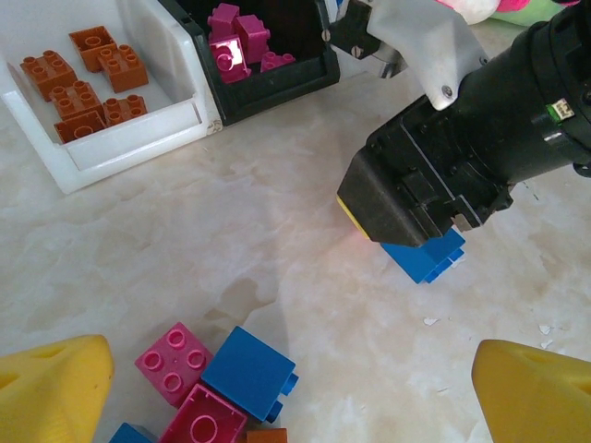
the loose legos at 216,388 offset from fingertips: left by 0.04 meters, down by 0.08 meters, forward by 0.06 meters
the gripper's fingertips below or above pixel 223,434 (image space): above
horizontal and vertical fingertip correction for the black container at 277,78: left by 0.01 meters, up by 0.05 meters
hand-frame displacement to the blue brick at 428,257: right by 0.09 meters, down by 0.05 meters, forward by 0.13 meters
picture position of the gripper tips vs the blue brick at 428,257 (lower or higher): lower
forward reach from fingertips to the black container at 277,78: 0.25 meters
